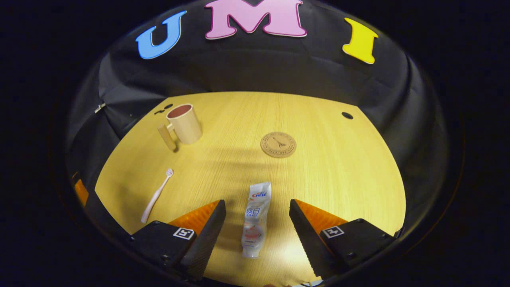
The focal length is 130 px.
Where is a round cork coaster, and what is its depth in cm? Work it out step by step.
Position in the image: (278, 144)
Opposite edges: (260, 143), (296, 146)
Apparent size = sqrt((296 - 260)**2 + (146 - 143)**2) = 36 px
True size ~ 9.7 cm
Distance = focal length * true size / apparent size = 130 * 9.7 / 36 = 35.0 cm
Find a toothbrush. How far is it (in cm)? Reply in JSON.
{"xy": [156, 195], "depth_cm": 21.9}
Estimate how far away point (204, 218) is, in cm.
9.6
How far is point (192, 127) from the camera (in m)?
0.32
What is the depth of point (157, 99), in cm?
57.3
